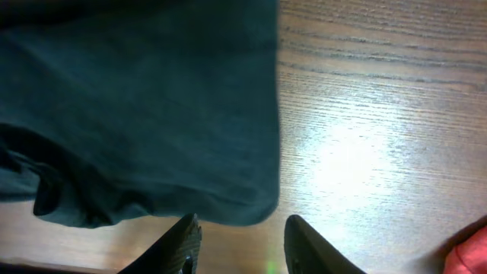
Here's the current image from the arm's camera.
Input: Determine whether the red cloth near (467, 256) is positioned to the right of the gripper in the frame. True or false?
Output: True.
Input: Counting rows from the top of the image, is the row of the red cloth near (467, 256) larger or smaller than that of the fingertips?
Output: Larger.
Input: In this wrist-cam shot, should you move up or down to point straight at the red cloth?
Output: Down.
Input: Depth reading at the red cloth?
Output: 229 mm.
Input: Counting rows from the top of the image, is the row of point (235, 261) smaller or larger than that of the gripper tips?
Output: Larger.
